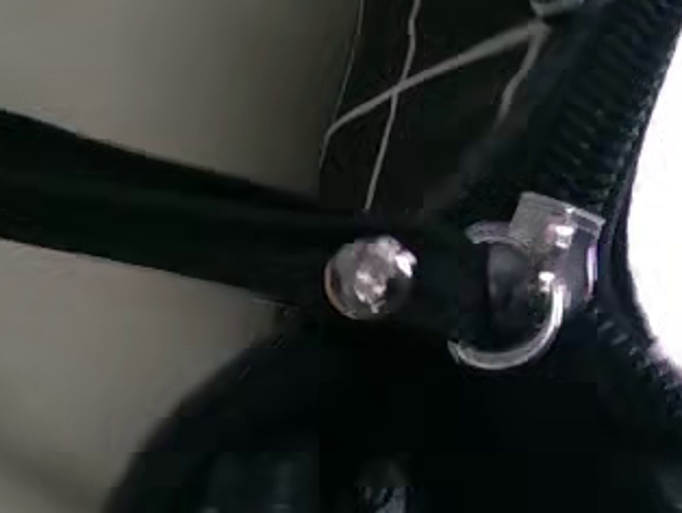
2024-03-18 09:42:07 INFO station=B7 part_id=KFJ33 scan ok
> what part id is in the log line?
the part id is KFJ33.
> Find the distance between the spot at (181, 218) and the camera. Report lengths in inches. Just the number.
2.8
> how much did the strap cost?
i can't tell the price from a photo.
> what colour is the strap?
black
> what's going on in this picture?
it's a blurry close-up of a dark strap with a shiny round stud on it, next to a curved metal ring and some ribbed dark material, with a pale surface behind.
